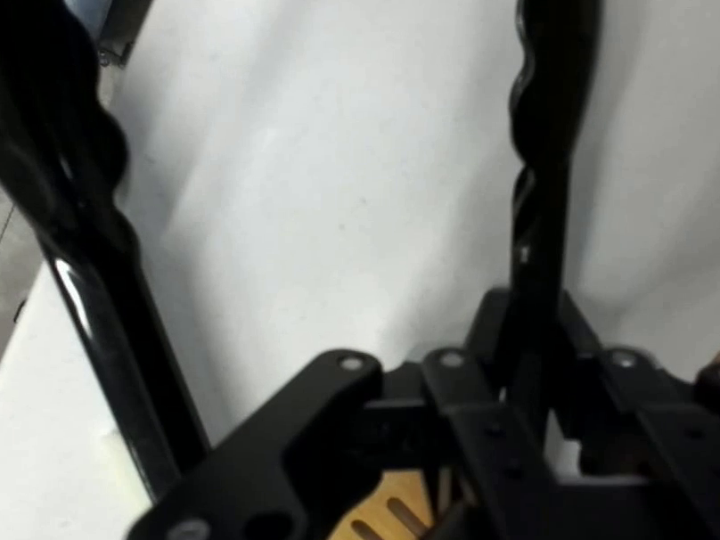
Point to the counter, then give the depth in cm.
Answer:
(339, 175), 15.2 cm
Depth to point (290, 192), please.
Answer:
Estimated at 15.2 cm.
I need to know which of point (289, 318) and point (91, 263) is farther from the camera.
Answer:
The more distant is point (289, 318).
